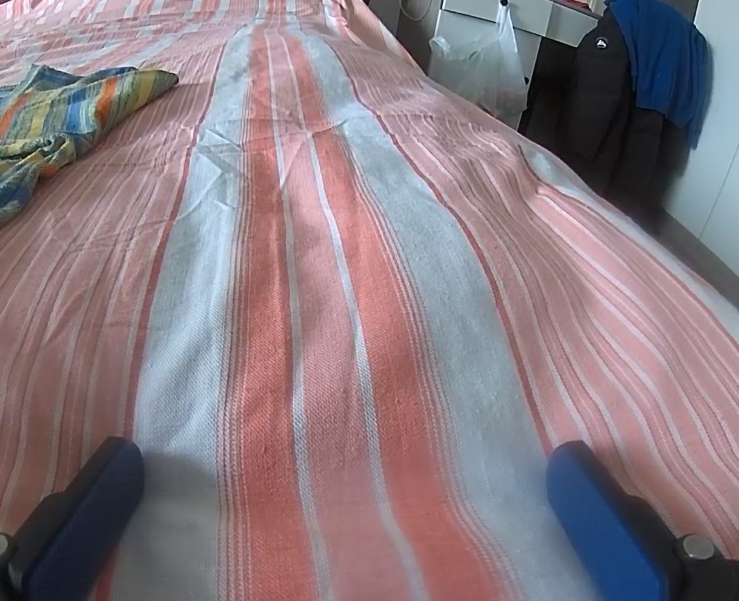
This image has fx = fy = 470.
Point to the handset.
no handset in this image
